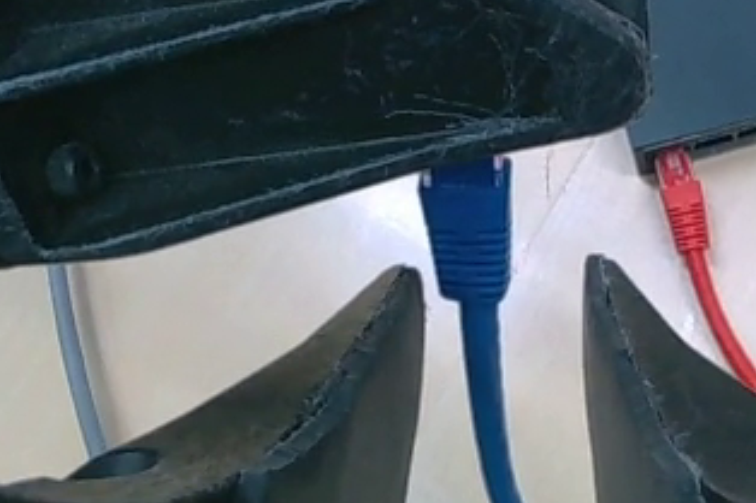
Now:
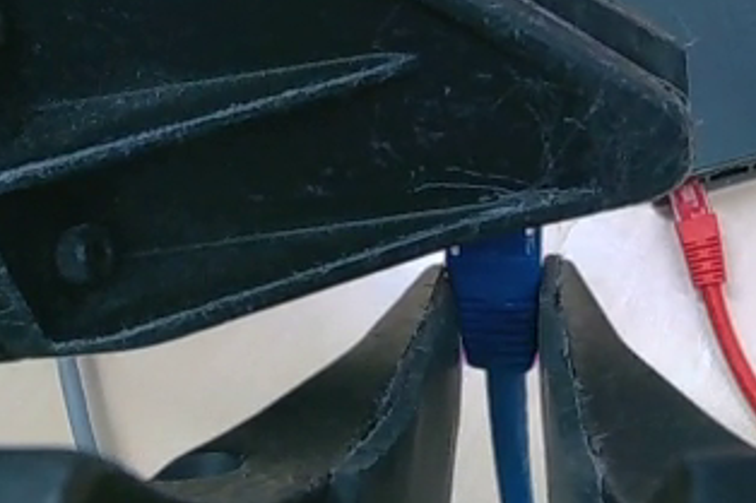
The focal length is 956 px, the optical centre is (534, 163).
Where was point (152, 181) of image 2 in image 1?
[140, 99]
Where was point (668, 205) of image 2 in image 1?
[653, 173]
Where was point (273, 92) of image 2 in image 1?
[252, 13]
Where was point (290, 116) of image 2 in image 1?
[269, 38]
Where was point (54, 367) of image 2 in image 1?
[53, 328]
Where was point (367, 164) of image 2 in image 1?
[342, 86]
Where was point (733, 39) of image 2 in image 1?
[718, 11]
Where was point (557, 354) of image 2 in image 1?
on the gripper
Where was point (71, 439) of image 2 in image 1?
[69, 398]
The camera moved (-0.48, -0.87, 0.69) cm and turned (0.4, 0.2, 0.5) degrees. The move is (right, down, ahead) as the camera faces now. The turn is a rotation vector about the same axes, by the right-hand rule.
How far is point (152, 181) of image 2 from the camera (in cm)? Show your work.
In image 1: (140, 99)
Lens distortion: small
Without the rotation = (140, 99) rotated by (-0.4, -0.2, -0.5) degrees = (136, 109)
Shift in y = 109 - 181 = -72 px
Pixels from centre = 109 - 163 = -54 px
Depth = (focal length * move down - pixels from centre * move ahead) / shift = (956 * (-0.87) - (-54) * 0.69) / (-72) = (-831.72 - (-37.26)) / (-72) = -794.46 / (-72) = 11.0 cm
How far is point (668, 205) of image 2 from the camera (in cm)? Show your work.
In image 1: (653, 173)
Lens distortion: small
Without the rotation = (653, 173) rotated by (-0.4, -0.2, -0.5) degrees = (650, 179)
Shift in y = 179 - 205 = -26 px
Pixels from centre = 179 - 163 = 16 px
Depth = (focal length * move down - pixels from centre * move ahead) / shift = (956 * (-0.87) - 16 * 0.69) / (-26) = (-831.72 - 11.04) / (-26) = -842.76 / (-26) = 32.4 cm
